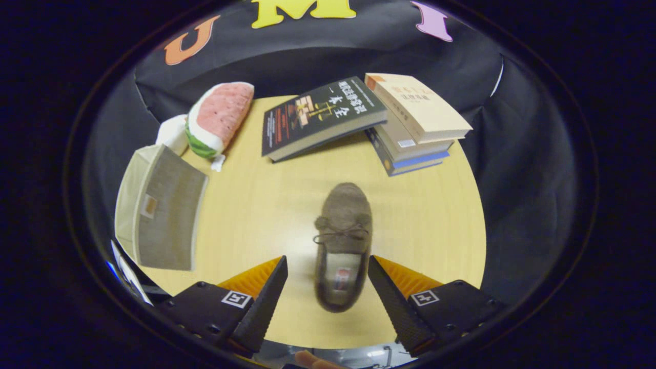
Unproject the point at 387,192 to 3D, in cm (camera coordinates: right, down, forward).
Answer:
(10.8, 1.2, 31.5)

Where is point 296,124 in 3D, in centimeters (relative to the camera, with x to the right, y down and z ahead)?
(-7.4, -14.9, 31.1)

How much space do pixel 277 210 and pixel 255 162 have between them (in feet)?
0.487

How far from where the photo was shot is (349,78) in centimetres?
32.0

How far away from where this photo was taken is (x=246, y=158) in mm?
357

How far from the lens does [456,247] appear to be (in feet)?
0.838

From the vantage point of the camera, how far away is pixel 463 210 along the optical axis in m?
0.295

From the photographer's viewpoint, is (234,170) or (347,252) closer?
(347,252)

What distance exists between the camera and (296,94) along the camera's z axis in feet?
1.804

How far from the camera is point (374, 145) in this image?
0.352m

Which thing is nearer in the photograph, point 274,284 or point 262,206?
point 274,284

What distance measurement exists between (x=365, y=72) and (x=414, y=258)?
0.672 m

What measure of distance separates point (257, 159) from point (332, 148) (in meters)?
0.179

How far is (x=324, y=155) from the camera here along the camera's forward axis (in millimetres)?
360

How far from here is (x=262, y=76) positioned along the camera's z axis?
1.435 feet

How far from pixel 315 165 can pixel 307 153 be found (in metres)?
0.042

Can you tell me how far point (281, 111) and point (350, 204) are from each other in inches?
11.89

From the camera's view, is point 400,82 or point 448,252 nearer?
point 448,252

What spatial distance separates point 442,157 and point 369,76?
297 mm

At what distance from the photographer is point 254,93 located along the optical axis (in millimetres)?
508

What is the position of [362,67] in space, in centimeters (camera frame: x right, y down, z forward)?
(10.9, -50.3, 43.5)

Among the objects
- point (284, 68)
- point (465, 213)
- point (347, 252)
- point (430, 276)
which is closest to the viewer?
point (347, 252)

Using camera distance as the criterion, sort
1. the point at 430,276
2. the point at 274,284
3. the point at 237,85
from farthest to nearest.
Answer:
the point at 237,85, the point at 430,276, the point at 274,284
